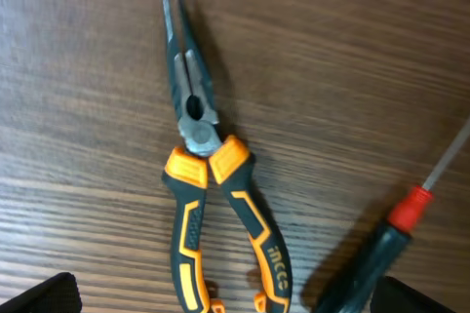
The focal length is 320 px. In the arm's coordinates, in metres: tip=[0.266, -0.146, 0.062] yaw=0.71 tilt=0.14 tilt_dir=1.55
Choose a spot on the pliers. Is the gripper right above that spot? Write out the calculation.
Pliers: pixel (227, 155)
Spot straight below the gripper: (213, 197)
Error right in the picture ≈ 0.006 m
Error up in the picture ≈ 0.028 m
Picture right, in the arm's axes = (cos(yaw), sin(yaw)) = (cos(0.71), sin(0.71)) = (0.758, 0.652)
Picture up, in the arm's axes = (-sin(yaw), cos(yaw)) = (-0.652, 0.758)
Move = error right × picture right + error up × picture up = 0.006 × (0.758, 0.652) + 0.028 × (-0.652, 0.758) = (-0.014, 0.025) m
Target = tip + move = (0.266, -0.146) + (-0.014, 0.025) = (0.252, -0.121) m
Distance to move = √((-0.014)² + 0.025²) = 0.029 m
Lined up (within 0.02 m)? 0.029 ≥ 0.02, so no
